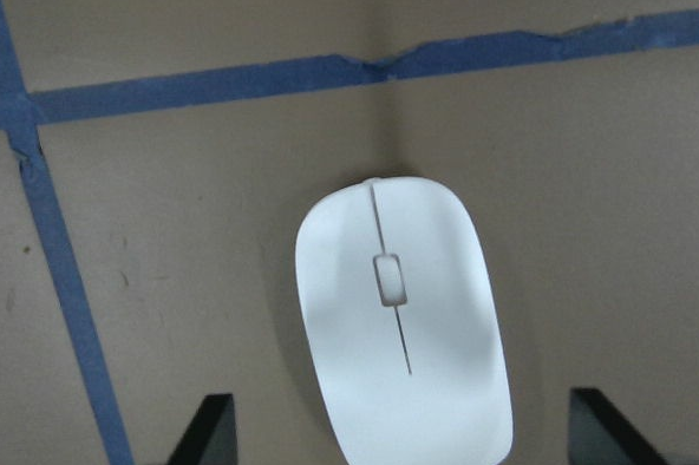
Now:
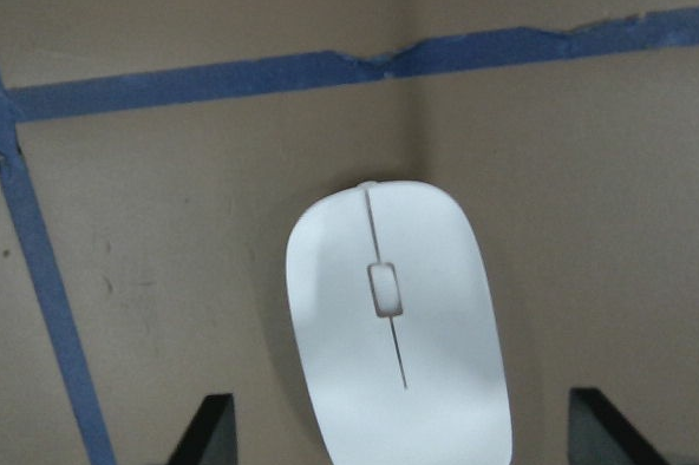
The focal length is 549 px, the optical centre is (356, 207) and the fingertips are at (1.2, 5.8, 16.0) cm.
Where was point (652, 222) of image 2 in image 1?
[644, 215]
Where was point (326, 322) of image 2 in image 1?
[335, 312]
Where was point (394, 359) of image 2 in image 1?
[399, 347]
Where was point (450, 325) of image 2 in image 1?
[452, 313]
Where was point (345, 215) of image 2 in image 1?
[351, 209]
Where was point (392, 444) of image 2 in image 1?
[398, 430]
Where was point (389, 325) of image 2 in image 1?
[393, 314]
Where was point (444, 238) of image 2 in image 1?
[446, 231]
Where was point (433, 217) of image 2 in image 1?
[435, 211]
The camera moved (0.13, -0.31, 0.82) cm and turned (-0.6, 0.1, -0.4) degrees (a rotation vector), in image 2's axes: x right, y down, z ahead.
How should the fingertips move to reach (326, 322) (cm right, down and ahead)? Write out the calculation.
Match in image 1: (335, 312)
Lens distortion: small
Without the rotation = (335, 312) rotated by (0.6, -0.1, 0.4) degrees = (333, 306)
Disparity in y = 306 - 322 = -16 px
Pixels from centre = 306 - 207 = 99 px
Depth = (focal length * move down - pixels from centre * move ahead) / disparity = (549 * (-0.31) - 99 * 0.82) / (-16) = (-170.19 - 81.18) / (-16) = -251.37 / (-16) = 15.7 cm
Right of the camera = (x - centre x) * depth / focal length = (326 - 356) * 15.7 / 549 = -0.9 cm
Down from the camera = (y - centre y) * depth / focal length = (322 - 207) * 15.7 / 549 = 3.3 cm
Offset = (right, down, depth) - fingertips = (-0.9, 3.3, 15.7) - (1.2, 5.8, 16.0) = (-2.1, -2.5, -0.3) cm
Would closing now pinch that exact spot? no
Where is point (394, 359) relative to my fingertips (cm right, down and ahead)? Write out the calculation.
Match in image 1: (399, 347)
Lens distortion: small
Without the rotation = (399, 347) rotated by (0.6, -0.1, 0.4) degrees = (397, 341)
Disparity in y = 341 - 359 = -18 px
Pixels from centre = 341 - 207 = 134 px
Depth = (focal length * move down - pixels from centre * move ahead) / disparity = (549 * (-0.31) - 134 * 0.82) / (-18) = (-170.19 - 109.88) / (-18) = -280.07 / (-18) = 15.6 cm
Right of the camera = (x - centre x) * depth / focal length = (394 - 356) * 15.6 / 549 = 1.1 cm
Down from the camera = (y - centre y) * depth / focal length = (359 - 207) * 15.6 / 549 = 4.3 cm
Offset = (right, down, depth) - fingertips = (1.1, 4.3, 15.6) - (1.2, 5.8, 16.0) = (-0.1, -1.5, -0.4) cm
Would closing now pinch that exact spot? maybe
